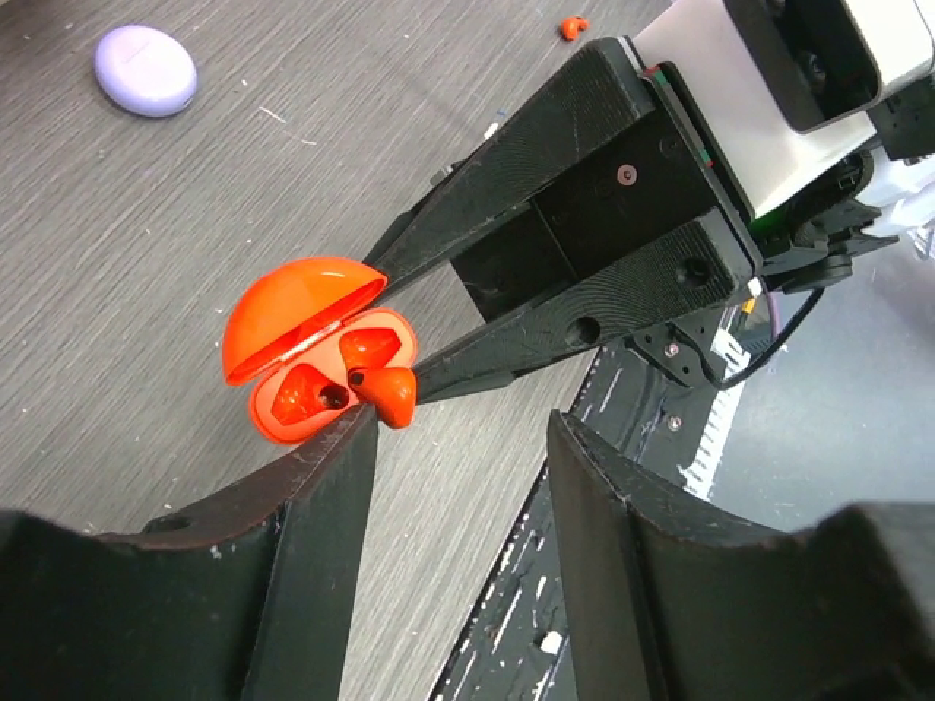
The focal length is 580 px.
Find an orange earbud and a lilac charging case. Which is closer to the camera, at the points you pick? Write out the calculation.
Orange earbud: pixel (387, 387), depth ≈ 14.8 cm
Lilac charging case: pixel (143, 69), depth ≈ 30.0 cm
Compare the depths: 14.8 < 30.0
Answer: orange earbud
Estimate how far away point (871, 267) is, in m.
0.577
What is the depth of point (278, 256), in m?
0.330
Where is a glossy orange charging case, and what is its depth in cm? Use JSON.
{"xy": [289, 322], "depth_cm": 13.3}
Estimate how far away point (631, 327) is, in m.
0.154
